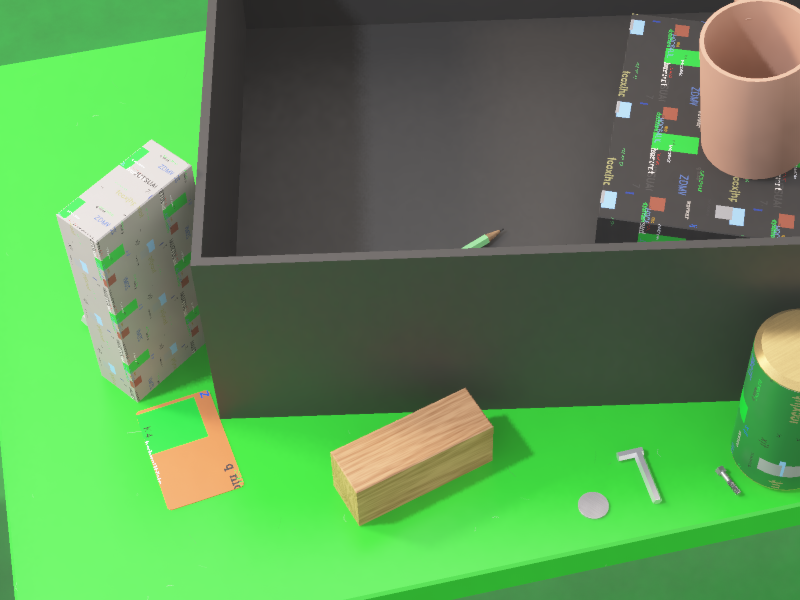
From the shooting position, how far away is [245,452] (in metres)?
1.157

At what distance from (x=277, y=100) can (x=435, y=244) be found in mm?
200

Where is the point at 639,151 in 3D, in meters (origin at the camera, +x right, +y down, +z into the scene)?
(0.179, -0.111, 1.253)

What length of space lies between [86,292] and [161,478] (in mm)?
138

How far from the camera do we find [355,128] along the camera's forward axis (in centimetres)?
134.0

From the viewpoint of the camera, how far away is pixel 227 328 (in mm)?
1092

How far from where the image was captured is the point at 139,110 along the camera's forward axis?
53.67 inches

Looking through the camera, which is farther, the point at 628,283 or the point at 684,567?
the point at 684,567

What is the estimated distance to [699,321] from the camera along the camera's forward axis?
3.607ft

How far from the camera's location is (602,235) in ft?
4.036

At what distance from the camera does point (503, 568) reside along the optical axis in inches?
43.24

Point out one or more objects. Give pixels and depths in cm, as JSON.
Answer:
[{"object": "mug", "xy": [751, 109], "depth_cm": 116.9}, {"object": "box", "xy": [137, 267], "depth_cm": 109.6}]

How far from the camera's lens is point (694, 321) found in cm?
109.9

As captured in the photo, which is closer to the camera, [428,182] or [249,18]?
[428,182]

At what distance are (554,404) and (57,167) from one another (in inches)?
17.58

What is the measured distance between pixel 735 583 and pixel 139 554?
884 mm

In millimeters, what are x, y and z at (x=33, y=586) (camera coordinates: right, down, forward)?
(-240, 187, 1097)

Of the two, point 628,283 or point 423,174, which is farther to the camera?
point 423,174
